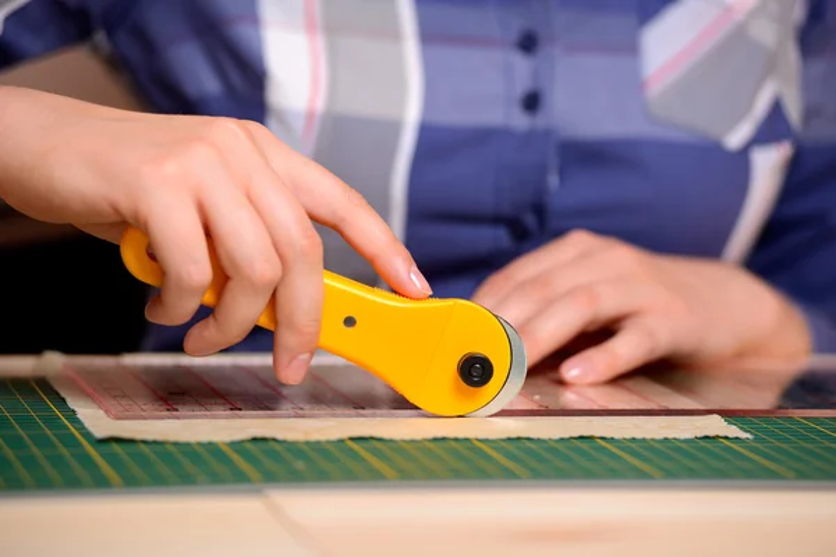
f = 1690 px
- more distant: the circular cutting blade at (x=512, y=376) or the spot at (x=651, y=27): The spot at (x=651, y=27)
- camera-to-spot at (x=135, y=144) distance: 71 cm
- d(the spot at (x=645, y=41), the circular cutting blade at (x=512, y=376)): 39 cm
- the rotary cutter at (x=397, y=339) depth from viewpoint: 74 cm
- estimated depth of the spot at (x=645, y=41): 105 cm
